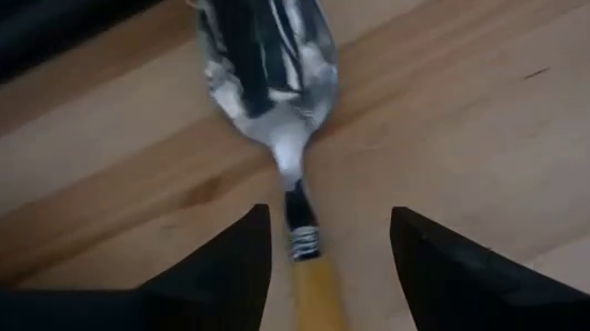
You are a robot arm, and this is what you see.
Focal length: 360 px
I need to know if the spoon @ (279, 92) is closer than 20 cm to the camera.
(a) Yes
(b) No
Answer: (a) Yes
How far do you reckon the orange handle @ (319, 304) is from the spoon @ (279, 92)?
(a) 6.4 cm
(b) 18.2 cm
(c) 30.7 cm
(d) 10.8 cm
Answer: (a) 6.4 cm
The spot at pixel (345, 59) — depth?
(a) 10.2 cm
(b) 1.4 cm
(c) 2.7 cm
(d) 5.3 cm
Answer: (a) 10.2 cm
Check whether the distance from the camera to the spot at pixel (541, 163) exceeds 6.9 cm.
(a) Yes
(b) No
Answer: (a) Yes
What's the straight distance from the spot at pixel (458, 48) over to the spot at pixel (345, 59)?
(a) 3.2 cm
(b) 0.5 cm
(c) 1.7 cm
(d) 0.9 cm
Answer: (a) 3.2 cm
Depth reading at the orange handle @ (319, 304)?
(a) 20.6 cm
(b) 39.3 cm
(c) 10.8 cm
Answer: (c) 10.8 cm
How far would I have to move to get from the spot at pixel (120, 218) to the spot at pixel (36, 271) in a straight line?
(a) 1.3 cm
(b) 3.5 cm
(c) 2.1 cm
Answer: (b) 3.5 cm
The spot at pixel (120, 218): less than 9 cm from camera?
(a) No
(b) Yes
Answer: (a) No
